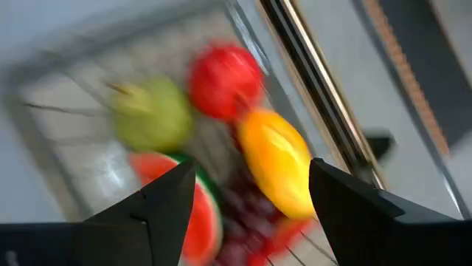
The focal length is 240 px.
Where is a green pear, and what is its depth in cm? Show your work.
Position in the image: (153, 122)
Opposite edges: (113, 122), (190, 110)
Apparent size = √((190 − 113)² + (122 − 110)²) = 78 px
Physical size ≈ 7.6 cm
Distance from the camera = focal length × physical size / apparent size = 240 × 7.6 / 78 = 23.4 cm
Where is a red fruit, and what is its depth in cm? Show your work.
Position in the image: (226, 73)
Opposite edges: (226, 45), (226, 120)
Apparent size = 120 − 45 = 75 px
Physical size ≈ 7.9 cm
Distance from the camera = focal length × physical size / apparent size = 240 × 7.9 / 75 = 25.3 cm
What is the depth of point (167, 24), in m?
0.295
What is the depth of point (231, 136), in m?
0.301
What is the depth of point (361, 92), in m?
0.377
